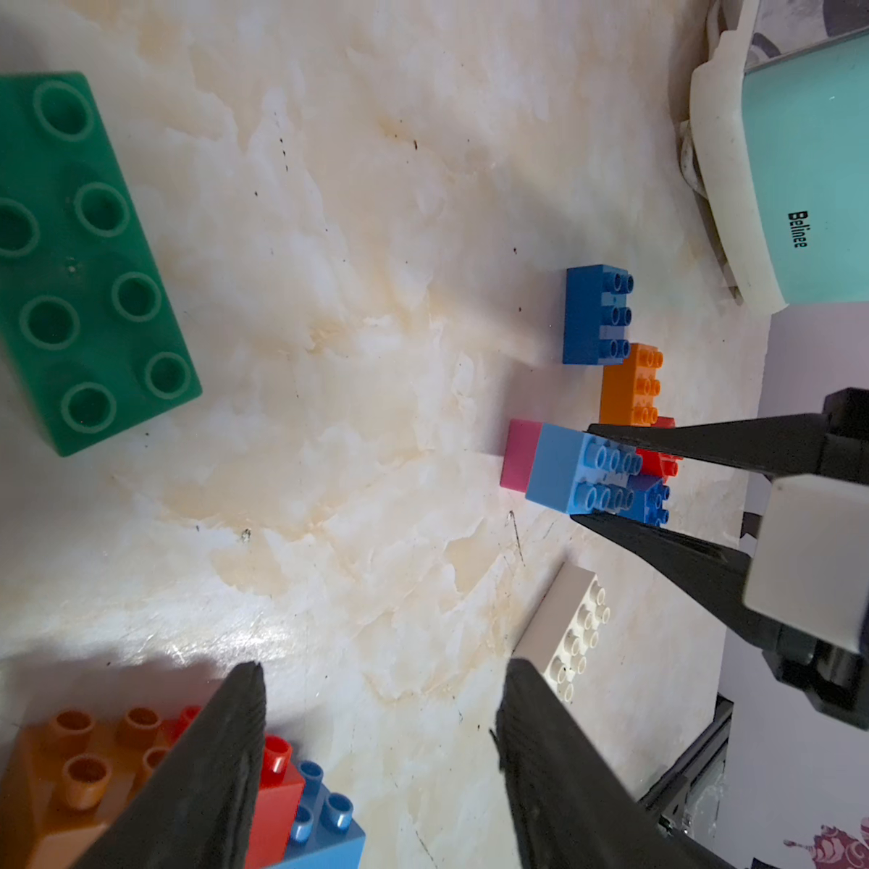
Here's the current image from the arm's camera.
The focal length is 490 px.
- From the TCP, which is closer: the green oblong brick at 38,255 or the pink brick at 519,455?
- The green oblong brick
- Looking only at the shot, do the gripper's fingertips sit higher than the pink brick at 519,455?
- No
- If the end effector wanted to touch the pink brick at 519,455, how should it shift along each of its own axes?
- Right 0.066 m, down 0.028 m, forward 0.131 m
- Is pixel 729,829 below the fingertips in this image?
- Yes
